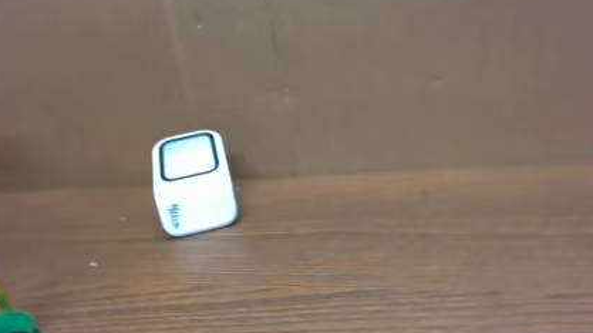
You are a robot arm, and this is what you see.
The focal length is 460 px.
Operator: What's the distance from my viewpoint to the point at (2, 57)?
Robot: Approx. 27.7 in.
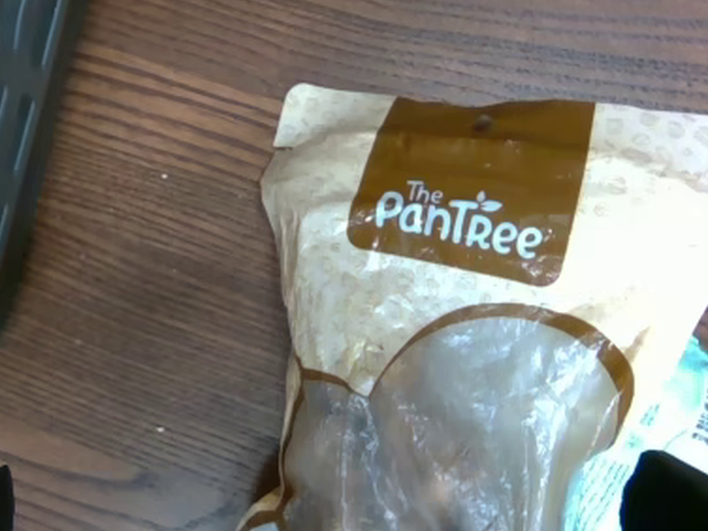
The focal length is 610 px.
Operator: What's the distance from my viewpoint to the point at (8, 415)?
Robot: Approx. 9.8 in.
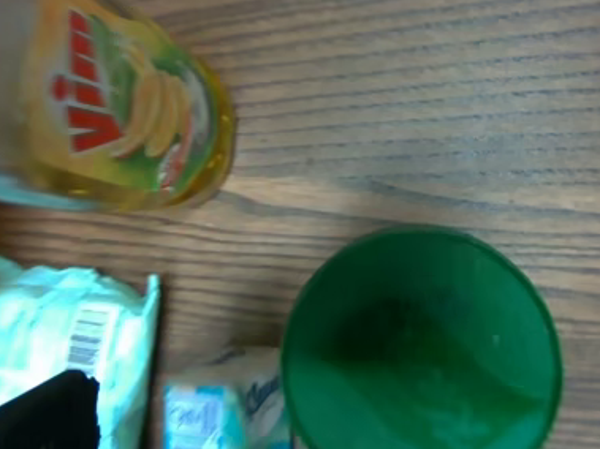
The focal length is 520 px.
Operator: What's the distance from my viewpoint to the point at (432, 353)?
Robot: Approx. 4.6 in.
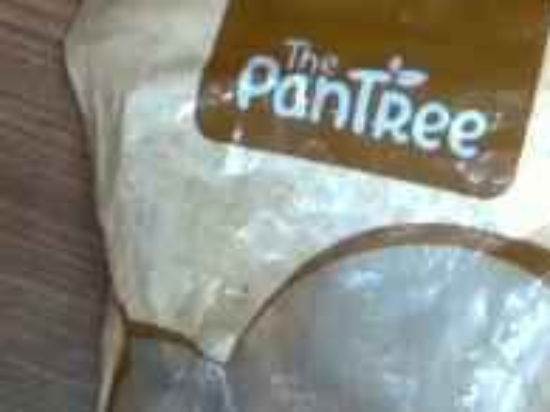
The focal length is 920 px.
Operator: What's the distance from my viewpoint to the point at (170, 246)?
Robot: Approx. 8.1 in.
